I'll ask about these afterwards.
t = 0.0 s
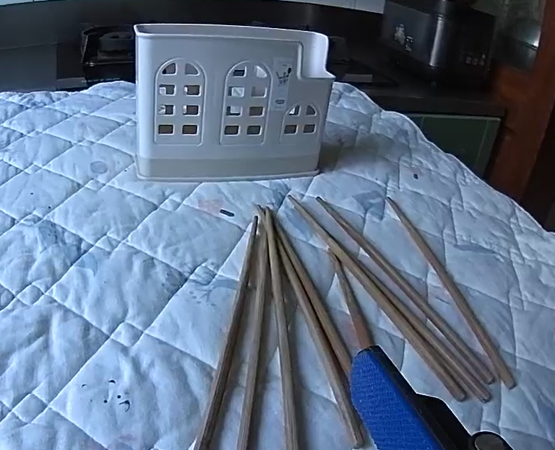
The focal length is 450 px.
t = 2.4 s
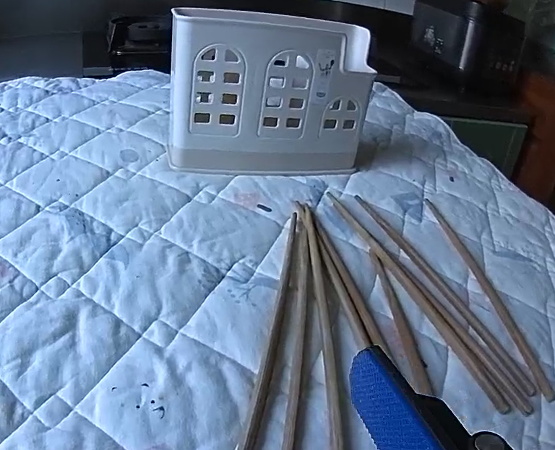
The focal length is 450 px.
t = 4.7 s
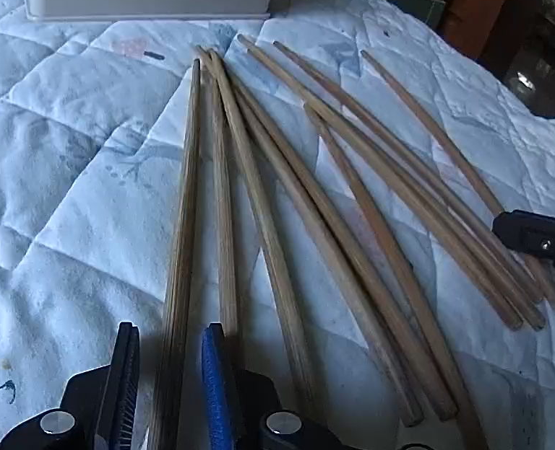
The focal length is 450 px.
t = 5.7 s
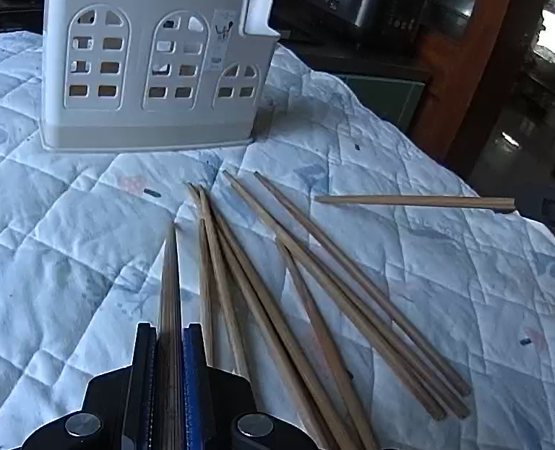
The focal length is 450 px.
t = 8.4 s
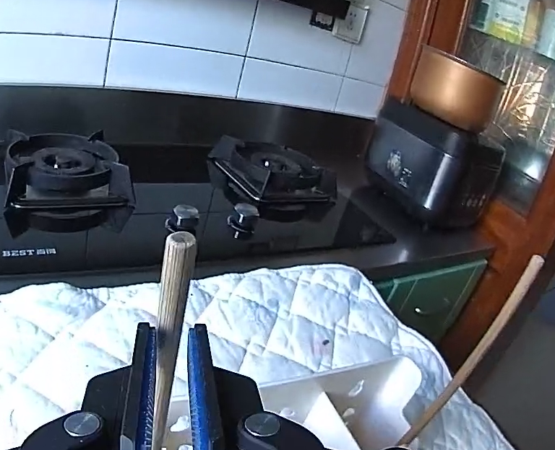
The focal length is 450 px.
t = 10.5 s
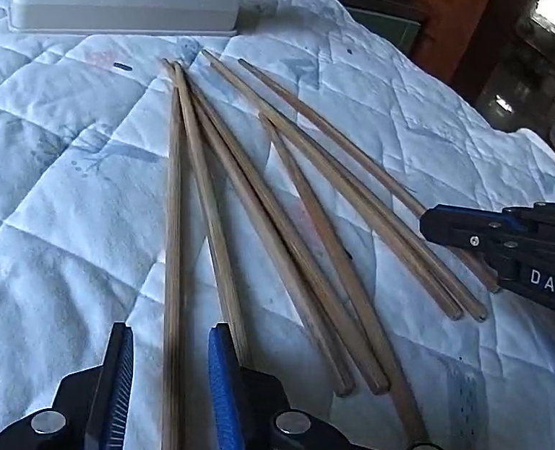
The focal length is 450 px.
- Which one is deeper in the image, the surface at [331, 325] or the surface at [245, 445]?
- the surface at [331, 325]
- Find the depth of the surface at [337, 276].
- around 199 millimeters
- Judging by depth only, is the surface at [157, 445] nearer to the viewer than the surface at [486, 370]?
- yes
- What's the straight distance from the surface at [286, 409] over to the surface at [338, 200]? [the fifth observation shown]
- around 751 millimeters
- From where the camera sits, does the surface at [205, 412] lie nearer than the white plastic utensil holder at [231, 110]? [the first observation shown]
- yes
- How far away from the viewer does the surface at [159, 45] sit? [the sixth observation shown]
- around 308 millimeters
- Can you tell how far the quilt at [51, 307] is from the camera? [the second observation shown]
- around 242 millimeters
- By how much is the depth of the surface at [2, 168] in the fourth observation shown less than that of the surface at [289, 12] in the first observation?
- 965 millimeters
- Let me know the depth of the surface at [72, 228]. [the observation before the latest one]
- around 588 millimeters
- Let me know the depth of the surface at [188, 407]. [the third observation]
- around 122 millimeters
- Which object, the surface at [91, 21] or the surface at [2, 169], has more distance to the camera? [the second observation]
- the surface at [91, 21]
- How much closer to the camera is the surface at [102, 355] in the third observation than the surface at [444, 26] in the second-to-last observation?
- 1049 millimeters
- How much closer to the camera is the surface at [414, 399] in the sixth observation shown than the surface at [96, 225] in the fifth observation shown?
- 448 millimeters
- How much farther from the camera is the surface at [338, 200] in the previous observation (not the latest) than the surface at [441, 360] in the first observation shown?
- 690 millimeters
